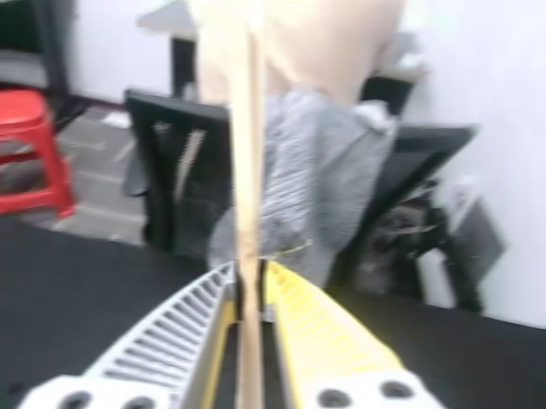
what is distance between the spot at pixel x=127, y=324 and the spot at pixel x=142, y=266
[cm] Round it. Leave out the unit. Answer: 9
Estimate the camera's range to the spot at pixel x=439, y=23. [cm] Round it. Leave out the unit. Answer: 141
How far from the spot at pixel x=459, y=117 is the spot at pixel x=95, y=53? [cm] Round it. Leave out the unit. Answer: 160
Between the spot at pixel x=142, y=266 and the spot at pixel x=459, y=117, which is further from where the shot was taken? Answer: spot at pixel x=459, y=117
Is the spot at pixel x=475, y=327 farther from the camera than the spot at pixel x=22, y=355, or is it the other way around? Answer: spot at pixel x=475, y=327
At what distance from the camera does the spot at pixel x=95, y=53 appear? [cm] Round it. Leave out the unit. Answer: 179
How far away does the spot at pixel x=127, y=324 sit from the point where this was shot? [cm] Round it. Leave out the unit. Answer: 46
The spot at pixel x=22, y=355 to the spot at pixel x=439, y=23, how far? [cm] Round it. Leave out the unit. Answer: 156
